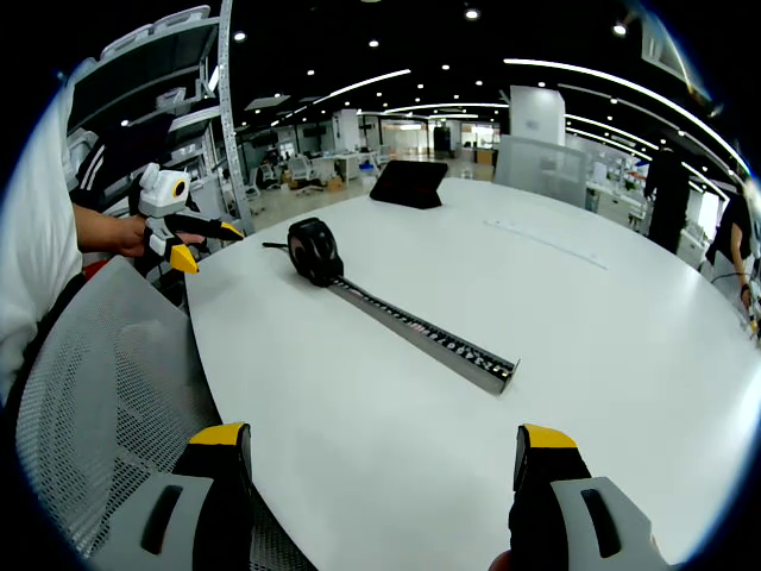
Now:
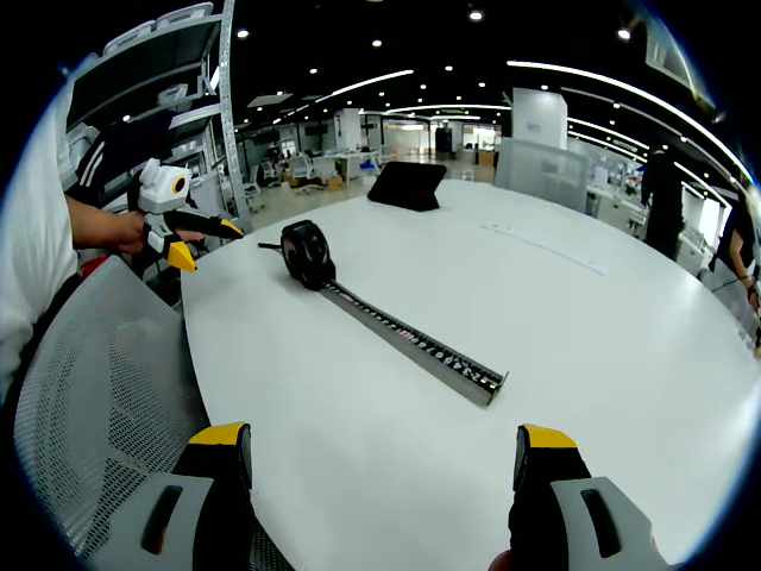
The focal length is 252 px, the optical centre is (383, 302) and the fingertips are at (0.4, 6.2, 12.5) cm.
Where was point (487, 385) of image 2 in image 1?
[499, 373]
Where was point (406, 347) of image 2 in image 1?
[417, 340]
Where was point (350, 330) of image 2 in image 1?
[359, 325]
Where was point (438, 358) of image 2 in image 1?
[450, 349]
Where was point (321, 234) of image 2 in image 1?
[329, 231]
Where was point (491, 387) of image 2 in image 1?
[503, 375]
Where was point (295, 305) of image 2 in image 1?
[302, 301]
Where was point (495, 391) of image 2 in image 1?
[507, 379]
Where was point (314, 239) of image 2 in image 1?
[322, 236]
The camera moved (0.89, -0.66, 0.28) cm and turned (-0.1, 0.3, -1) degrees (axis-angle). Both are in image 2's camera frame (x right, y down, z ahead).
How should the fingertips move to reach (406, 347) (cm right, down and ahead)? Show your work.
In image 1: (417, 340)
Lens distortion: small
Corrected for the turn = (417, 340) rotated by (0.1, -0.3, 1) degrees = (415, 340)
Shift in x = 415 - 406 = 9 px, too small to triangulate
Depth by eye ≈ 23.3 cm
Right of the camera = (x - centre x) × depth / focal length = (406 - 383) × 23.3 / 252 = 2.1 cm
Down from the camera = (y - centre y) × depth / focal length = (347 - 302) × 23.3 / 252 = 4.2 cm
From the fingertips = (right, down, depth) - fingertips = (2.1, 4.2, 23.3) - (0.4, 6.2, 12.5) = (1.7, -2.0, 10.8) cm
If I closed now, would that point be between the fingertips? no
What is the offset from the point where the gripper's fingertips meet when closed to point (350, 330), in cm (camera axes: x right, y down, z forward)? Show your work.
In image 1: (359, 325)
Lens distortion: small
Corrected for the turn = (359, 325) rotated by (0.1, -0.3, 1) degrees = (357, 324)
Shift in x = 357 - 350 = 7 px, too small to triangulate
Depth by eye ≈ 26.1 cm
Right of the camera = (x - centre x) × depth / focal length = (350 - 383) × 26.1 / 252 = -3.4 cm
Down from the camera = (y - centre y) × depth / focal length = (330 - 302) × 26.1 / 252 = 2.9 cm
From the fingertips = (right, down, depth) - fingertips = (-3.4, 2.9, 26.1) - (0.4, 6.2, 12.5) = (-3.8, -3.3, 13.6) cm
If I closed now, would that point be between the fingertips? no
